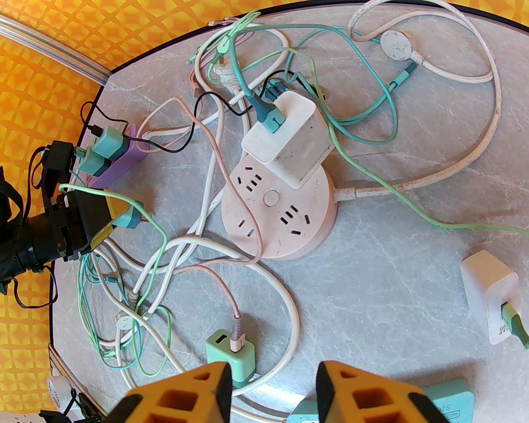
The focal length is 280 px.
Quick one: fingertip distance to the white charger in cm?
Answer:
Approximately 13.3 cm.
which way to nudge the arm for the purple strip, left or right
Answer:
Left.
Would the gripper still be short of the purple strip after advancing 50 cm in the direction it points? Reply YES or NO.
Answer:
NO.
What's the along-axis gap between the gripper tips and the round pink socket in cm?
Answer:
Approximately 15.1 cm.
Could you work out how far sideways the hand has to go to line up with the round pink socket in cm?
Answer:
0.6 cm right.
